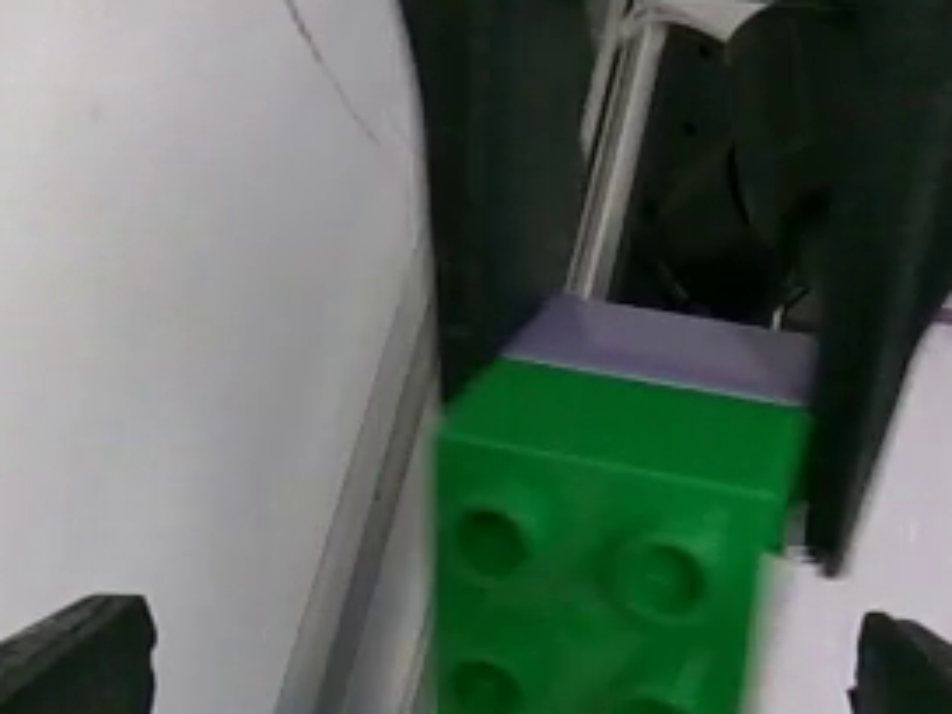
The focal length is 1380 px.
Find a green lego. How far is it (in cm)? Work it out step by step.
Location: (614, 509)
Edge pixels: (438, 556), (759, 614)
Size in pixels = √((759 − 438)² + (614 − 556)²) = 326 px
True size ≈ 3.0 cm
Distance from the camera = focal length × true size ÷ size in pixels = 1380 × 3.0 ÷ 326 = 12.7 cm
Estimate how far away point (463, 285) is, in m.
0.139
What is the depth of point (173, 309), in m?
0.456
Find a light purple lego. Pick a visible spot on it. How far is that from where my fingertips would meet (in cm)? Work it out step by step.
Where the fingertips would meet: at (493, 639), depth ≈ 14.9 cm
Light purple lego: at (586, 334), depth ≈ 14.6 cm
Ahead = object depth − fingertip depth = 14.6 − 14.9 = -0.3 cm
Right of the fingertips ≈ 1.0 cm
Down from the fingertips ≈ -3.3 cm
Total distance = √(ahead² + right² + down²) = √((-0.3)² + 1.0² + (-3.3)²) = 3.5 cm
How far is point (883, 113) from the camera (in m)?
0.124
